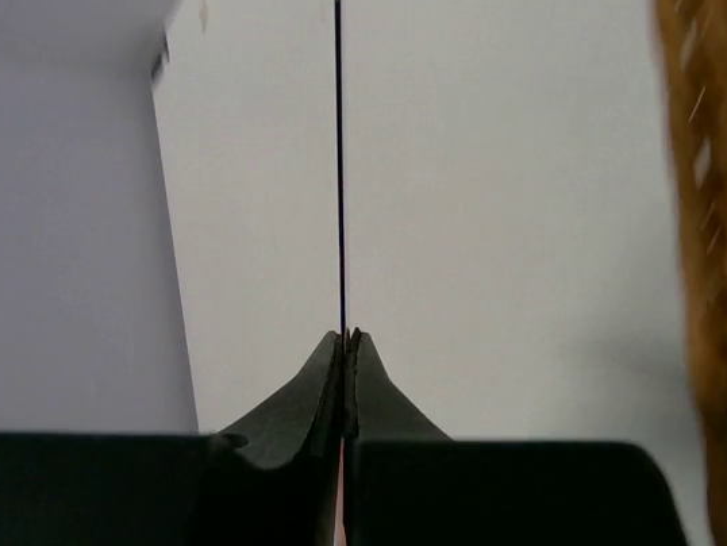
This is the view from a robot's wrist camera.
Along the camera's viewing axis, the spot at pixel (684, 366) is 17.8 centimetres out.
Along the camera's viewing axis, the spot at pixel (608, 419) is 20.4 centimetres out.
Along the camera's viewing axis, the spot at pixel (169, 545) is 3.0 centimetres out.
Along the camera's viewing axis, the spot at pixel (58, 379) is 73.4 centimetres out.
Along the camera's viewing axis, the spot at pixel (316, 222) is 38.9 centimetres out.
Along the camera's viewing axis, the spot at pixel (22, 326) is 71.4 centimetres out.
